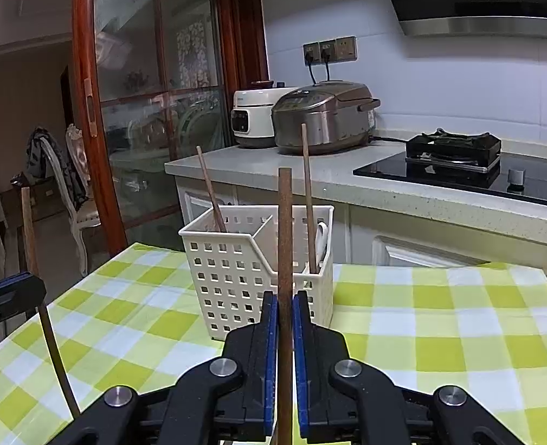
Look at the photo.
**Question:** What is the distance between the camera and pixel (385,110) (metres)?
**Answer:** 1.138 metres

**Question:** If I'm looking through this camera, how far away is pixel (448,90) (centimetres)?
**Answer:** 93.6 centimetres

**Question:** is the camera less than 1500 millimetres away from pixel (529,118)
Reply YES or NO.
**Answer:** YES

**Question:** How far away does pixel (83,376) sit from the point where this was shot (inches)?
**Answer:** 13.1 inches

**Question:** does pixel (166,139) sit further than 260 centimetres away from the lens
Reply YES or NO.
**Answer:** NO

